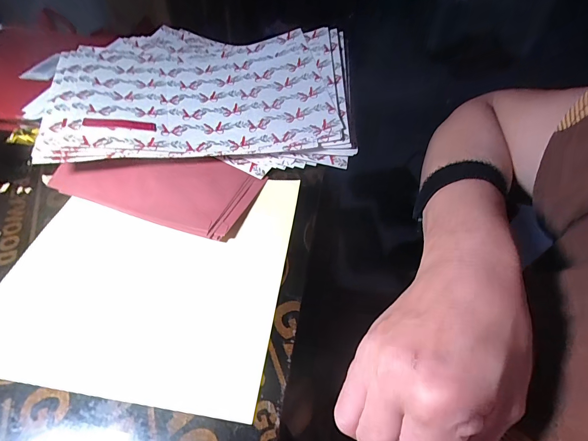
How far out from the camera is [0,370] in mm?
219

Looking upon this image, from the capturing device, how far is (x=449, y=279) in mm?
181

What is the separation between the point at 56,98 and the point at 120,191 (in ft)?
0.378

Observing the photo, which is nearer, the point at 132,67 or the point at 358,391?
the point at 358,391

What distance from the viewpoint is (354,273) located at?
664 mm

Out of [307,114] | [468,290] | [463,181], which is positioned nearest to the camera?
[468,290]

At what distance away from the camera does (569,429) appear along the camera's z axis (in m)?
0.163

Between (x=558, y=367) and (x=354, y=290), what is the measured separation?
0.473m

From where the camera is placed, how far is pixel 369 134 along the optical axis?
0.702m

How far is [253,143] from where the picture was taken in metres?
0.336

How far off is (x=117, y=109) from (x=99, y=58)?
0.330 feet

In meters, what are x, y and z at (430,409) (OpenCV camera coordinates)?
(0.058, 0.080, 0.141)

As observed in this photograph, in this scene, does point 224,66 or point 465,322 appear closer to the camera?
point 465,322

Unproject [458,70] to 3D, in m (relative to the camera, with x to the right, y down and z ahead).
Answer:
(0.287, -0.261, 0.579)

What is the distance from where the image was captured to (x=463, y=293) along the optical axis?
0.559 ft

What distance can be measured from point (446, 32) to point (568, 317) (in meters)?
0.435

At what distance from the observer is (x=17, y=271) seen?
269mm

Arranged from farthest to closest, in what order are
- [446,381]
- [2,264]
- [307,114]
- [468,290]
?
[307,114], [2,264], [468,290], [446,381]

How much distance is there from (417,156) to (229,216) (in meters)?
0.607

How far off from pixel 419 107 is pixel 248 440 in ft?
2.057

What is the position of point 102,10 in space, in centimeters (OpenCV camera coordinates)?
(-60.2, -65.8, 104.6)

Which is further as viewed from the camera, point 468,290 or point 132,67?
point 132,67

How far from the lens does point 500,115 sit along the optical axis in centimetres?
28.8
